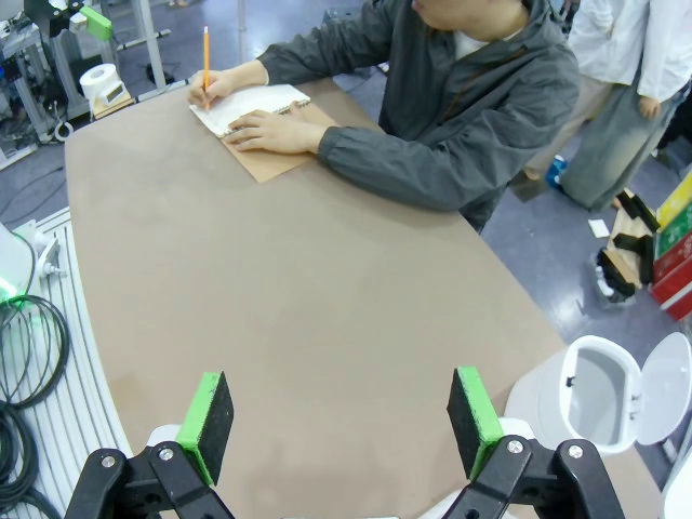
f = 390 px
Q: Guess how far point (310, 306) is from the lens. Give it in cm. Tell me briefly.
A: Maybe 52.3cm.
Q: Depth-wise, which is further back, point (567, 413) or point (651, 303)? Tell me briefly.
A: Point (651, 303).
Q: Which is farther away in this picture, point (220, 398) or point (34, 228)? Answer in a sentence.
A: Point (34, 228) is the more distant one.
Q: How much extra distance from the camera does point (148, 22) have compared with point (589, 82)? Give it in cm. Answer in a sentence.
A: It's 34.5cm deeper.
